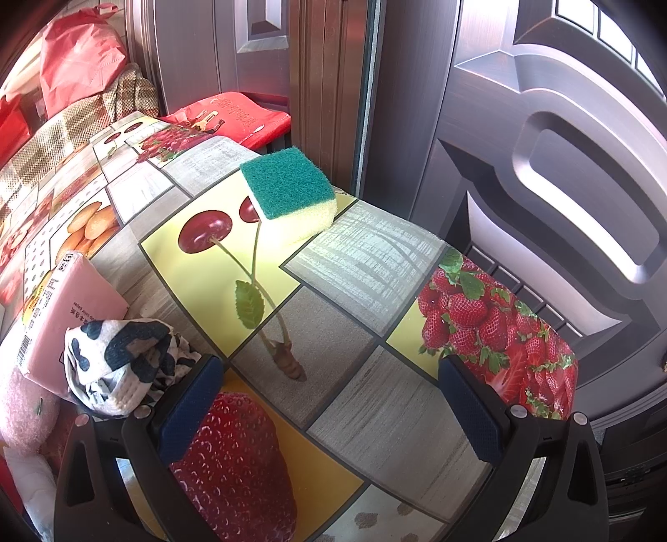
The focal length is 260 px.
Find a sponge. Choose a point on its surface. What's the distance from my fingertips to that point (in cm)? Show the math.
Where the fingertips would meet: at (332, 353), depth ≈ 12.9 cm
Sponge: at (292, 198), depth ≈ 12.8 cm
Ahead = object depth - fingertip depth = 12.8 - 12.9 = -0.1 cm
Right of the fingertips ≈ -2.1 cm
Down from the fingertips ≈ -8.0 cm
Distance = √(ahead² + right² + down²) = √((-0.1)² + (-2.1)² + (-8.0)²) = 8.3 cm
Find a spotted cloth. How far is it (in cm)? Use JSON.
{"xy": [156, 358], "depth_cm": 8.0}
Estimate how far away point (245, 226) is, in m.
0.157
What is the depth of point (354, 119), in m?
0.251
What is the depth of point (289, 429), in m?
0.098
